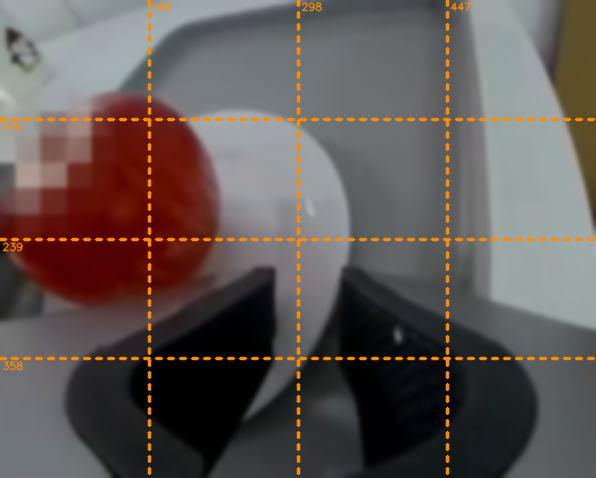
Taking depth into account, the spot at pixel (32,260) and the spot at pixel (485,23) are 29.0 centimetres apart.
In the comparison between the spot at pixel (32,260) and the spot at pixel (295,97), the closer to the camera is the spot at pixel (32,260).
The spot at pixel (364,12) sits 20.0 centimetres from the camera.
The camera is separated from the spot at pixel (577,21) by 40.9 centimetres.
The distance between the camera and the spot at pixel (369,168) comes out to 15.7 centimetres.
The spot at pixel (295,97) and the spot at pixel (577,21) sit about 61.6 centimetres from each other.
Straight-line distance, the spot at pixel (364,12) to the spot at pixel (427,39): 5.9 centimetres.
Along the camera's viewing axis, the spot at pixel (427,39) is 17.3 centimetres out.
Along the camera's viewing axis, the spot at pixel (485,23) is 19.0 centimetres out.
